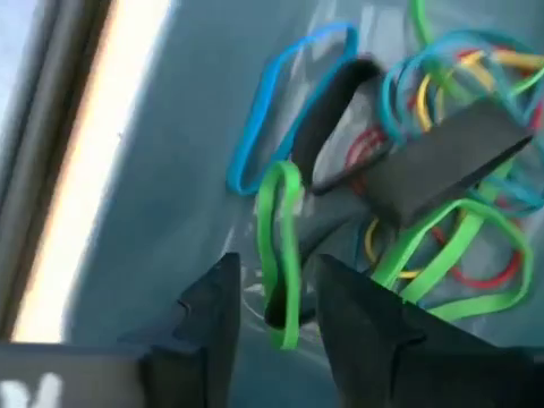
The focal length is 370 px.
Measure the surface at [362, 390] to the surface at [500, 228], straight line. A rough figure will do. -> 10 centimetres.
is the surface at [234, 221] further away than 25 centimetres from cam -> No.
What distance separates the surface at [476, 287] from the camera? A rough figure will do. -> 14 centimetres.
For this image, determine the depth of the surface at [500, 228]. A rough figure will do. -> 14 centimetres.
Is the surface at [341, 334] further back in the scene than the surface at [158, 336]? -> Yes.
